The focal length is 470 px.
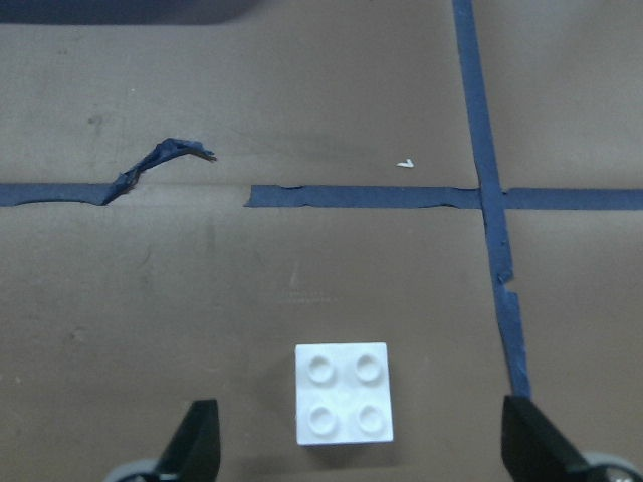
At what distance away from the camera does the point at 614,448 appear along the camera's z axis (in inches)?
6.90

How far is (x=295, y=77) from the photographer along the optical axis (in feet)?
0.708

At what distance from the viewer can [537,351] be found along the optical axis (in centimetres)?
18.4

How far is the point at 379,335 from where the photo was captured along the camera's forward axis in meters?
0.183

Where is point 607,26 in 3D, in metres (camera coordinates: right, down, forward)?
(0.145, -0.109, 0.236)

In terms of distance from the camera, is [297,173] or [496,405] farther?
[297,173]

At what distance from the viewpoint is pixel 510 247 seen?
0.197m

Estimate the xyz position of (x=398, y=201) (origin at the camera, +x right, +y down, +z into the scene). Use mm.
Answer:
(32, -17, 200)

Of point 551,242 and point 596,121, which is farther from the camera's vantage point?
point 596,121

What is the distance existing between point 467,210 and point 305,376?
0.327 feet

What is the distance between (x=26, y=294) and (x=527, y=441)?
7.12 inches

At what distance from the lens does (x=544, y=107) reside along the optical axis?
219 mm

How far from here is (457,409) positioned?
0.578 feet

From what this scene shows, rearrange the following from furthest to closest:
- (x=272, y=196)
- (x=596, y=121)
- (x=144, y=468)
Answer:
1. (x=596, y=121)
2. (x=272, y=196)
3. (x=144, y=468)

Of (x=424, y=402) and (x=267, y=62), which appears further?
(x=267, y=62)

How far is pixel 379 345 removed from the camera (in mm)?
162

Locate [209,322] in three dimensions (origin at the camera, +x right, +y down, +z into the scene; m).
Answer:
(-0.044, 0.032, 0.180)

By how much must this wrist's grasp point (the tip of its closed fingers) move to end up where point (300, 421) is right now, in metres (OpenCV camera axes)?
(-0.019, 0.002, -0.007)

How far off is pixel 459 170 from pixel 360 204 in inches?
1.88

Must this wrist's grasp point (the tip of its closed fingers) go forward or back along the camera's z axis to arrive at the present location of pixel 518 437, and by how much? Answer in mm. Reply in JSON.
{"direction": "back", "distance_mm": 27}

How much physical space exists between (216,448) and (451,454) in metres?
0.086

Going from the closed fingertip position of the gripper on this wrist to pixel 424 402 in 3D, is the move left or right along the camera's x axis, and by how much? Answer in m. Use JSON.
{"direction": "right", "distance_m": 0.026}

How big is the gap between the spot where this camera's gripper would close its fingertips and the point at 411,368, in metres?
0.031

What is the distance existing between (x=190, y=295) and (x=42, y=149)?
91 millimetres

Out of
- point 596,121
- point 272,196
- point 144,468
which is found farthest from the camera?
point 596,121

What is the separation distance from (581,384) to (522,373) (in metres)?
0.023

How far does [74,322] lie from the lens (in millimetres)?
177
